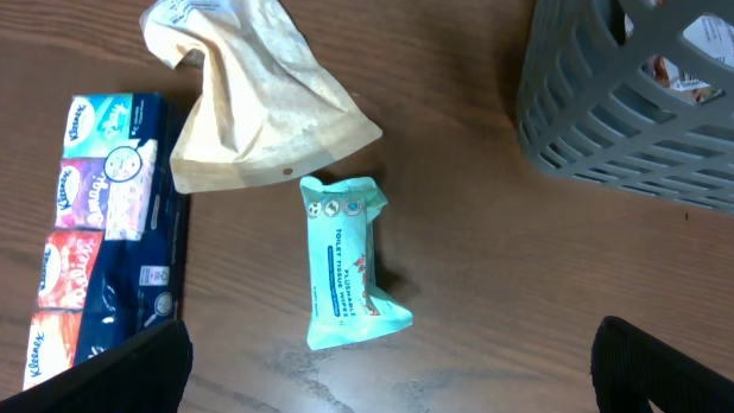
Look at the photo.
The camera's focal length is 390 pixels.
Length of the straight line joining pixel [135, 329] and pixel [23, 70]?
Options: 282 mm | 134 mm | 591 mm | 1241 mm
282 mm
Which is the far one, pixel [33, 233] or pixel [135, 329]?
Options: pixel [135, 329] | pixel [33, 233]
pixel [33, 233]
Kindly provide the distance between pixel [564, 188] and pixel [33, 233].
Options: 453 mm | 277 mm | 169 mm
453 mm
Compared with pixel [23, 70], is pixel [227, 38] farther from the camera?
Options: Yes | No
No
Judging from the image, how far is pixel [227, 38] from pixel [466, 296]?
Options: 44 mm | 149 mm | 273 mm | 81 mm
273 mm
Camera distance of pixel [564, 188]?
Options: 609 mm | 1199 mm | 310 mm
310 mm
